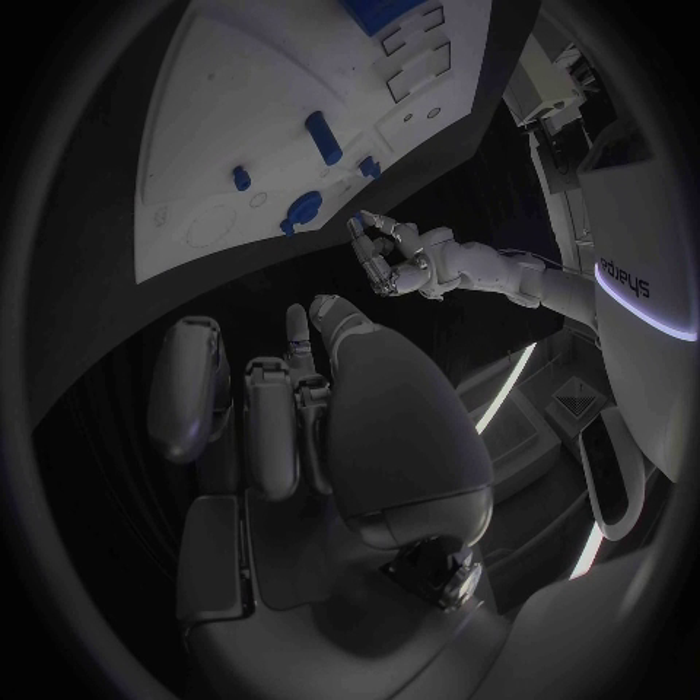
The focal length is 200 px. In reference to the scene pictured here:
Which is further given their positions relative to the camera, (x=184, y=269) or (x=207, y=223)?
(x=184, y=269)

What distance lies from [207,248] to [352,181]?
25.5cm

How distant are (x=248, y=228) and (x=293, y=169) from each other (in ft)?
0.332

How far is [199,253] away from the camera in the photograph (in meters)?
0.198

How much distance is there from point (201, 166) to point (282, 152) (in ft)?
0.251

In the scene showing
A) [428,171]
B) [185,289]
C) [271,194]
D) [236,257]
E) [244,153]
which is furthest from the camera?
[428,171]

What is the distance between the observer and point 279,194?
0.215 m

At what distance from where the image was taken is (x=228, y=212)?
178 millimetres

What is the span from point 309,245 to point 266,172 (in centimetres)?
37.2

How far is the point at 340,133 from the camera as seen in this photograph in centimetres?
16.9

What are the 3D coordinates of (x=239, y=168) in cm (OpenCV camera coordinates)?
(-8.7, -12.0, 12.1)

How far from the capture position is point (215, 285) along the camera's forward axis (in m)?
0.313

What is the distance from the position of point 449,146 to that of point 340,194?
30.2 cm

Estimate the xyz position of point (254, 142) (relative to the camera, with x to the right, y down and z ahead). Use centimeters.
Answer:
(-7.1, -12.9, 10.9)

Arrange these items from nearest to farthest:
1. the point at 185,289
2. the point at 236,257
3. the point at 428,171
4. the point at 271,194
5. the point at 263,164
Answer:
the point at 263,164 < the point at 271,194 < the point at 185,289 < the point at 236,257 < the point at 428,171

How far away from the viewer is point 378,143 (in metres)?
0.219

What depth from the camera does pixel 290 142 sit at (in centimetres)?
13.3

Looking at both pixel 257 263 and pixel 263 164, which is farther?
pixel 257 263

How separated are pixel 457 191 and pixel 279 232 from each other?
1.101m

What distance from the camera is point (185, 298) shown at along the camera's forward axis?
267 millimetres

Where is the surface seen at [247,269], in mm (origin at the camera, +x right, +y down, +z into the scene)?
(-208, -137, 370)

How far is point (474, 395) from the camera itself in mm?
2298

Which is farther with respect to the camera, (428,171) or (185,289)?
(428,171)
